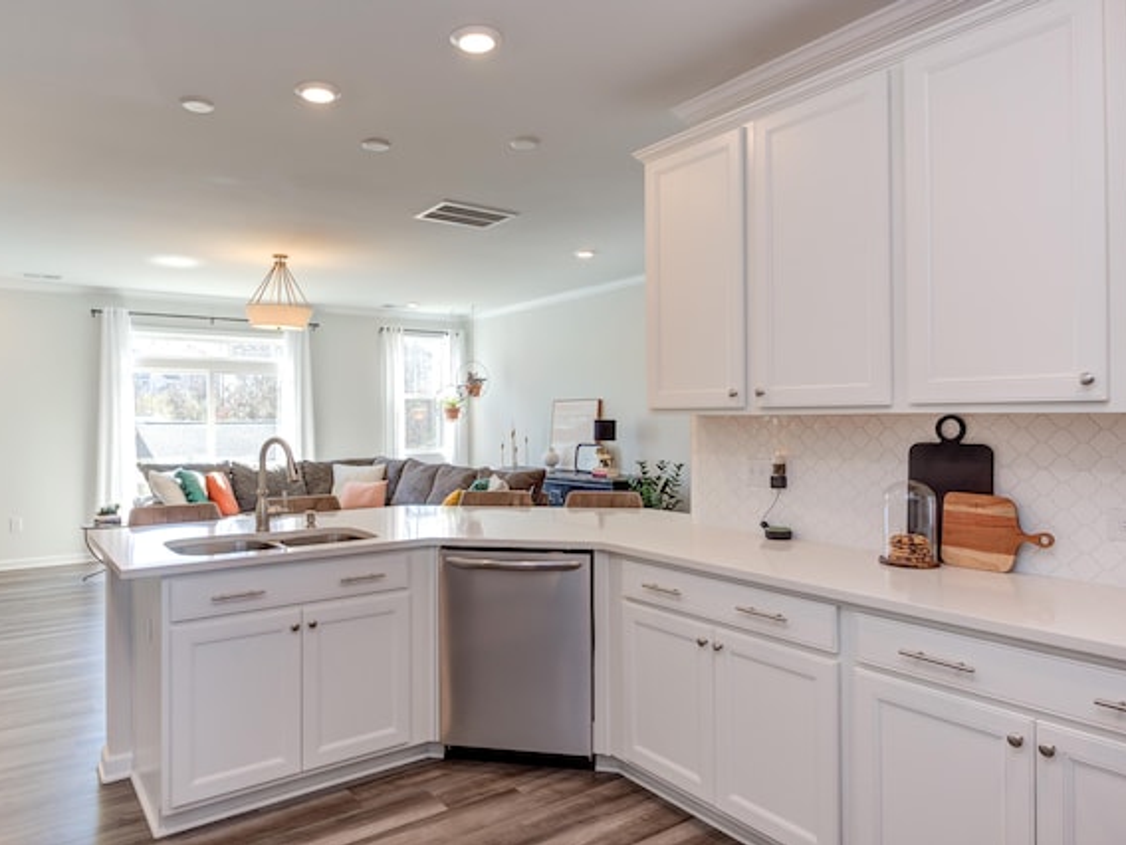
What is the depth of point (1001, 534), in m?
2.156
